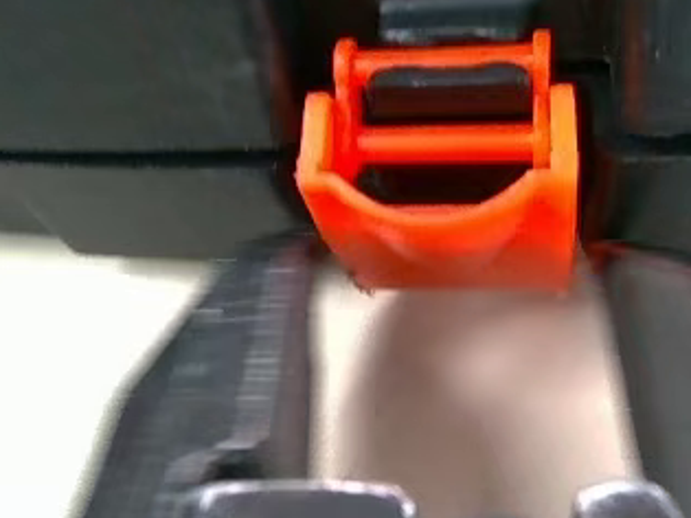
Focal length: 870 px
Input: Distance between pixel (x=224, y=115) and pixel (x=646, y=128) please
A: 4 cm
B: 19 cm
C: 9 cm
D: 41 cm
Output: A: 4 cm
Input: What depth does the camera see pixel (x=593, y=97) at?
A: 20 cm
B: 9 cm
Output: B: 9 cm
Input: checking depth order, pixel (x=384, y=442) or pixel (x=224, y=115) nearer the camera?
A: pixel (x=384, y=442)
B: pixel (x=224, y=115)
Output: B: pixel (x=224, y=115)
